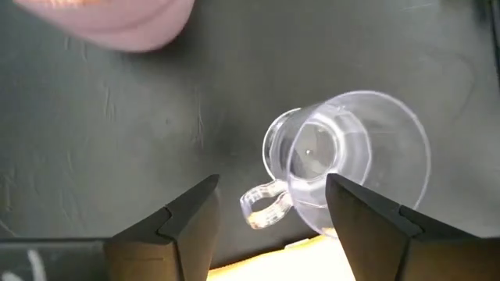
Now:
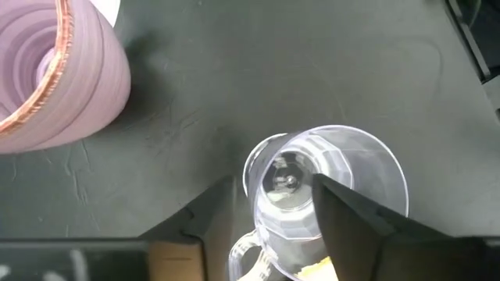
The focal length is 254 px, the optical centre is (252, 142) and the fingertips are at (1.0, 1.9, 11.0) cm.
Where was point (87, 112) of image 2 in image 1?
[139, 29]
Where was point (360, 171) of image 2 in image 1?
[381, 152]
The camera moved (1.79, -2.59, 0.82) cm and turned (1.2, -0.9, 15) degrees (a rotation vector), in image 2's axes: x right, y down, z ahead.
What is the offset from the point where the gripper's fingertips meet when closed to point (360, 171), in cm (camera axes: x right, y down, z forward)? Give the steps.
In image 1: (381, 152)
Lens distortion: small
With the camera's turn undone = (381, 152) rotated by (-1.2, 0.9, -15) degrees = (385, 123)
Parallax in y = 123 - 171 = -48 px
Pixels from centre = 123 - 142 = -19 px
Depth = (focal length * move down - pixels from centre * move ahead) / parallax = (254 * (-2.59) - (-19) * 0.82) / (-48) = (-657.86 - (-15.58)) / (-48) = -642.28 / (-48) = 13.4 cm
Right of the camera = (x - centre x) * depth / focal length = (360 - 252) * 13.4 / 254 = 5.7 cm
Down from the camera = (y - centre y) * depth / focal length = (171 - 142) * 13.4 / 254 = 1.5 cm
From the fingertips = (right, down, depth) - fingertips = (5.7, 1.5, 13.4) - (1.0, 1.9, 11.0) = (4.7, -0.4, 2.4) cm
Is that point where the fingertips would close? no
